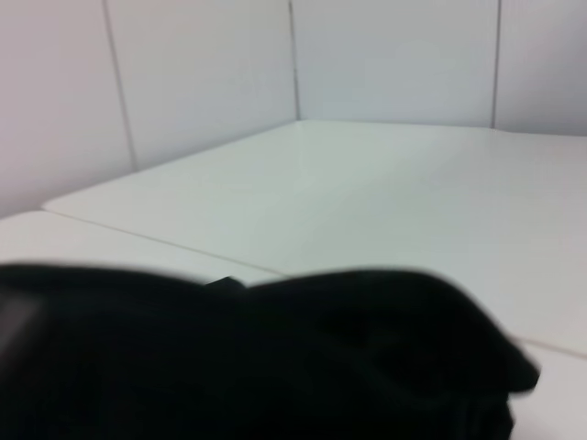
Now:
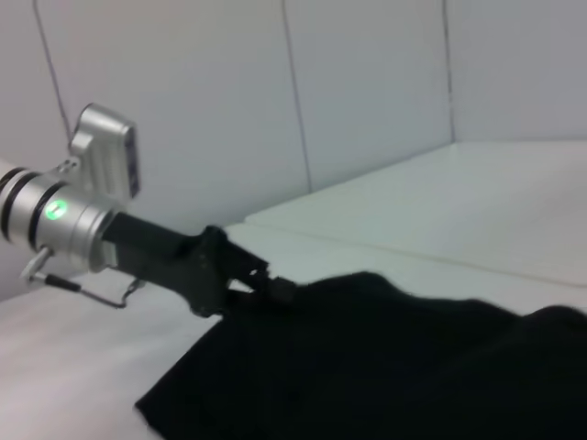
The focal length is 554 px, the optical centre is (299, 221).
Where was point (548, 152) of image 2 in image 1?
[392, 138]
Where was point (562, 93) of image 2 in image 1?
[407, 76]
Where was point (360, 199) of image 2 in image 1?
[190, 184]
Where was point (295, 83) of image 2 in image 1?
[113, 39]
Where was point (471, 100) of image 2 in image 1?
[318, 76]
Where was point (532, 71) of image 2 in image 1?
[379, 50]
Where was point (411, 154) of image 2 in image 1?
[254, 131]
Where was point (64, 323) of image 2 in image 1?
out of view
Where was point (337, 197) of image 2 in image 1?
[163, 180]
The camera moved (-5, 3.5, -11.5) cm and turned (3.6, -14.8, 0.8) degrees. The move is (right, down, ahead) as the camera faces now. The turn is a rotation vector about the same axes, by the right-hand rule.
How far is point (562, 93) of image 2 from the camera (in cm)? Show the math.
Same point in image 1: (407, 76)
Lens distortion: small
Corrected for the turn = (407, 76) rotated by (-3.6, 14.8, -0.8) degrees = (562, 99)
Parallax in y = 99 - 93 = 6 px, too small to triangulate
Depth ≈ 105.1 cm
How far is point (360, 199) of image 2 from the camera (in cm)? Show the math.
Same point in image 1: (190, 184)
Lens distortion: small
Corrected for the turn = (190, 184) rotated by (-3.6, 14.8, -0.8) degrees = (334, 220)
Parallax in x = 334 - 360 = -26 px
Pixels from centre = 334 - 299 = 35 px
Depth = (focal length · move right - pixels from centre · move ahead) / parallax = (554 · (-5) - 35 · (-11.5)) / (-26) = (-2770 - (-402.5)) / (-26) = -2367.5 / (-26) = 91.1 cm
